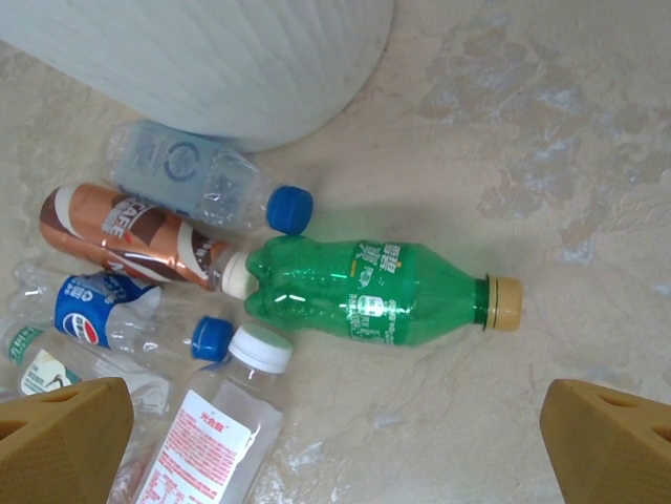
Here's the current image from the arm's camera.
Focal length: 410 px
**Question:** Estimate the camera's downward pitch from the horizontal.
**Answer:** About 72 deg.

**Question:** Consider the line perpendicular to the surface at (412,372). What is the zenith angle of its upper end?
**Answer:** About 0 deg.

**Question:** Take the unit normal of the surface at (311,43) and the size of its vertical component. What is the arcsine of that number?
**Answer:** About 4 deg.

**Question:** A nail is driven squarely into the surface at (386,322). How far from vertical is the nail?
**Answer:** About 33 deg.

